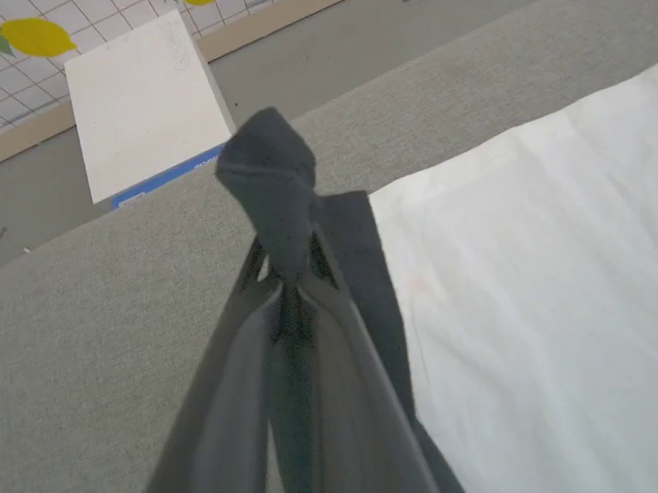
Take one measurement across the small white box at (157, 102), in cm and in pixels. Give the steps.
Physical size ≈ 23.3 cm
Endpoints: (80, 140), (212, 76)
Size in pixels = √((212 − 80)² + (140 − 76)²) = 147 px
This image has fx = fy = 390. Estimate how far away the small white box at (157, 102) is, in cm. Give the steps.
Distance = focal length × physical size ÷ size in pixels = 390 × 23.3 ÷ 147 = 61.8 cm
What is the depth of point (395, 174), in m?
0.248
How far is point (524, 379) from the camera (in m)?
0.187
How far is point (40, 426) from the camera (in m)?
0.239
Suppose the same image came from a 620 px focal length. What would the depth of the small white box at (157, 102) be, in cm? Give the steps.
Distance = focal length × physical size ÷ size in pixels = 620 × 23.3 ÷ 147 = 98.3 cm
